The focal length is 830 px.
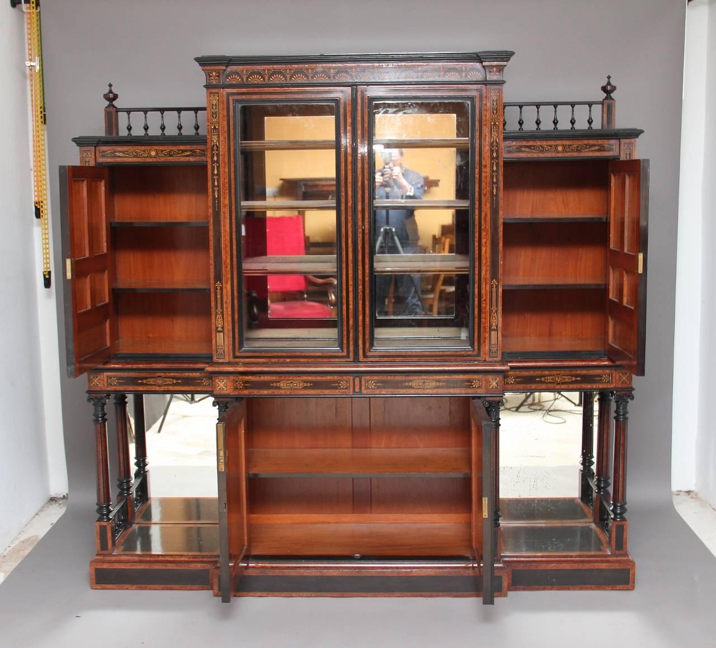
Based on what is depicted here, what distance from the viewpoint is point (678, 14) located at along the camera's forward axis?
165 inches

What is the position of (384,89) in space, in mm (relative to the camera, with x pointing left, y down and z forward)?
(-107, -964, 3422)

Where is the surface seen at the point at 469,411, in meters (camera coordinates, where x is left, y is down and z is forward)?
(-0.53, 0.42, 3.96)

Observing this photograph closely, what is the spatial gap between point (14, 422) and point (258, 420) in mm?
1302

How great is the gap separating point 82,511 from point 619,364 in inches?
114

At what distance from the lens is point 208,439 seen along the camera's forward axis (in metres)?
4.16

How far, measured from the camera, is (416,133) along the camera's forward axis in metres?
3.50

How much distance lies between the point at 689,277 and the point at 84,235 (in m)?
3.11

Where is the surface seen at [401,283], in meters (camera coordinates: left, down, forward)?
(-0.19, -0.18, 3.60)

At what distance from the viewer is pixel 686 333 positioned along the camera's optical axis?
4543 millimetres

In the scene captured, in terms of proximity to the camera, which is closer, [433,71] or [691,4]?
[433,71]

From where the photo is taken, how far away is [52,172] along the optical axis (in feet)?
14.3

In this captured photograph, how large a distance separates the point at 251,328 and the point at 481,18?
1957mm

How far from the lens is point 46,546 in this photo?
4090 mm

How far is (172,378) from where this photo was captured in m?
3.68

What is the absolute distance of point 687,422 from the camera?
4637 mm

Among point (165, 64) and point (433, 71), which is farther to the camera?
point (165, 64)

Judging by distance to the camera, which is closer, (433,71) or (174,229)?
(433,71)

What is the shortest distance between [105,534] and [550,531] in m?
2.07

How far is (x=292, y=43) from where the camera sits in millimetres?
4184

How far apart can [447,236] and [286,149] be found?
0.78 metres
